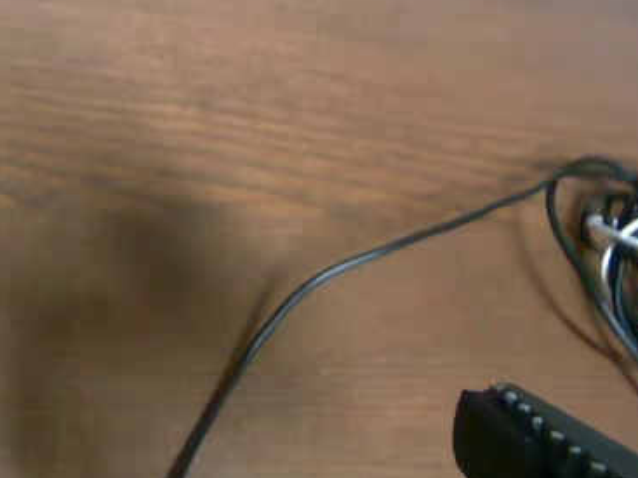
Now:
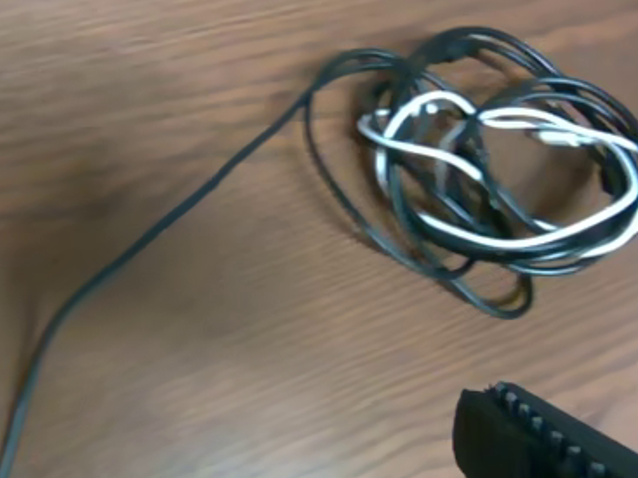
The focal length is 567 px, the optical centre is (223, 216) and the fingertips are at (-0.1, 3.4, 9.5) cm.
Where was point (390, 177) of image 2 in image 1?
[614, 275]
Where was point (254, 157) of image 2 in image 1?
[483, 218]
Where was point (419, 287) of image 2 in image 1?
[615, 384]
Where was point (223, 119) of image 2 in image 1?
[460, 178]
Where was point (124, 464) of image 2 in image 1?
[322, 436]
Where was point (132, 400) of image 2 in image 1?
[342, 383]
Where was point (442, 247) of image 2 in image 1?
out of view
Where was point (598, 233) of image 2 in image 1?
out of view
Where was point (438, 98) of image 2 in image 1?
out of view
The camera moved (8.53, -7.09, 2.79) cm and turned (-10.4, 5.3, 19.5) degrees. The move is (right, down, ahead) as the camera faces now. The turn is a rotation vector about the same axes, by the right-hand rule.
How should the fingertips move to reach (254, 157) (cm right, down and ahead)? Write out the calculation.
Match in image 1: (483, 218)
Lens distortion: small
Corrected for the turn = (483, 218) rotated by (10.4, -5.3, -19.5) degrees = (398, 39)
Shift in x = 398 - 254 = 144 px
Pixels from centre = 398 - 223 = 175 px
Depth = (focal length * move right - pixels from centre * move ahead) / shift = (567 * 8.53 - 175 * 2.79) / 144 = (4836.51 - 488.25) / 144 = 4348.26 / 144 = 30.2 cm
Right of the camera = (x - centre x) * depth / focal length = (254 - 223) * 30.2 / 567 = 1.7 cm
Down from the camera = (y - centre y) * depth / focal length = (157 - 216) * 30.2 / 567 = -3.1 cm
Offset = (right, down, depth) - fingertips = (1.7, -3.1, 30.2) - (-0.1, 3.4, 9.5) = (1.8, -6.5, 20.7) cm
Would closing now pinch that exact spot? no
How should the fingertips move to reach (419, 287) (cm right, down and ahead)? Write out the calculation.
Match in image 1: (615, 384)
Lens distortion: small
Corrected for the turn = (615, 384) rotated by (10.4, -5.3, -19.5) degrees = (551, 152)
Shift in y = 152 - 287 = -135 px
Pixels from centre = 152 - 216 = -64 px
Depth = (focal length * move down - pixels from centre * move ahead) / shift = (567 * (-7.09) - (-64) * 2.79) / (-135) = (-4020.03 - (-178.56)) / (-135) = -3841.47 / (-135) = 28.5 cm
Right of the camera = (x - centre x) * depth / focal length = (419 - 223) * 28.5 / 567 = 9.9 cm
Down from the camera = (y - centre y) * depth / focal length = (287 - 216) * 28.5 / 567 = 3.6 cm
Offset = (right, down, depth) - fingertips = (9.9, 3.6, 28.5) - (-0.1, 3.4, 9.5) = (10.0, 0.2, 19.0) cm
Would closing now pinch that exact spot? no
